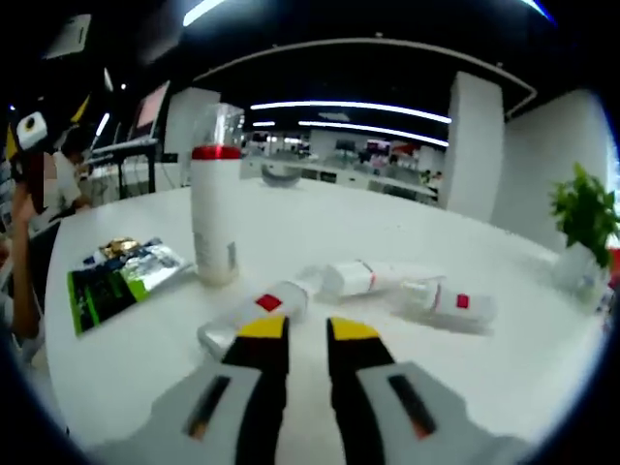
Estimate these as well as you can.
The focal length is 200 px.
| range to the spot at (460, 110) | 190.3 centimetres |
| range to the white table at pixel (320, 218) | 45.7 centimetres |
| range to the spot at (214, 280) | 17.7 centimetres |
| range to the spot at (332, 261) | 26.6 centimetres |
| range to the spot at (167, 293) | 15.1 centimetres |
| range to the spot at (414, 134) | 426.6 centimetres |
